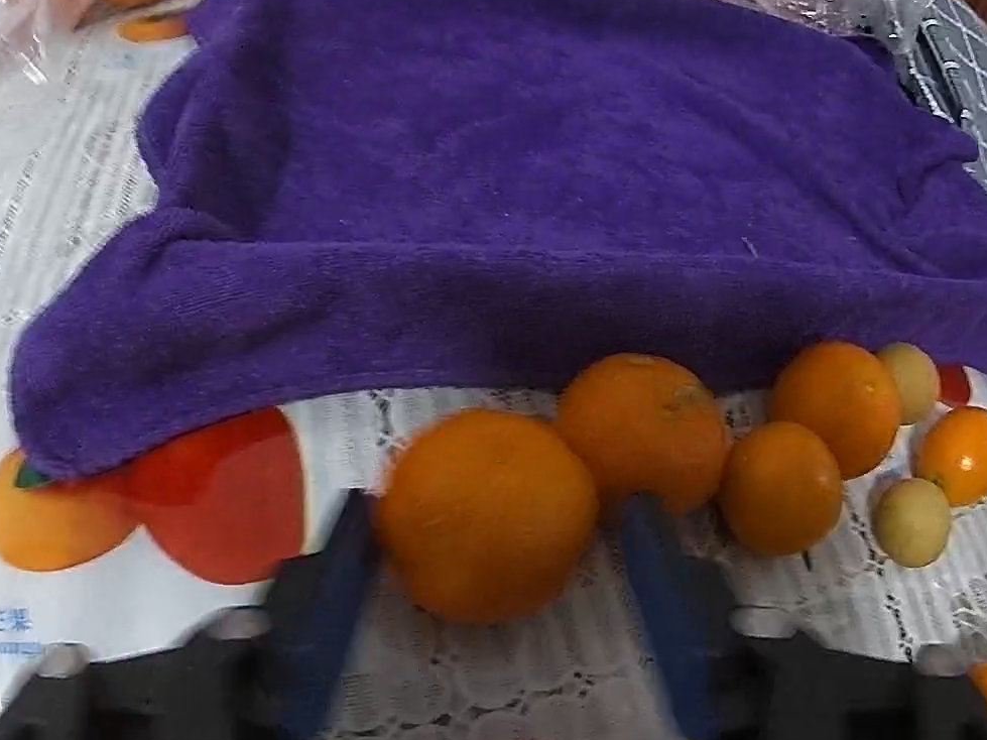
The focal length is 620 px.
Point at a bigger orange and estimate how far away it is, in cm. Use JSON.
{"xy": [489, 509], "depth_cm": 10.4}
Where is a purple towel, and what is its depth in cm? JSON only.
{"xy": [416, 167], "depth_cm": 20.0}
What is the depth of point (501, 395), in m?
0.160
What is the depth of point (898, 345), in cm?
17.3
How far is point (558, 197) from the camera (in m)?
0.203
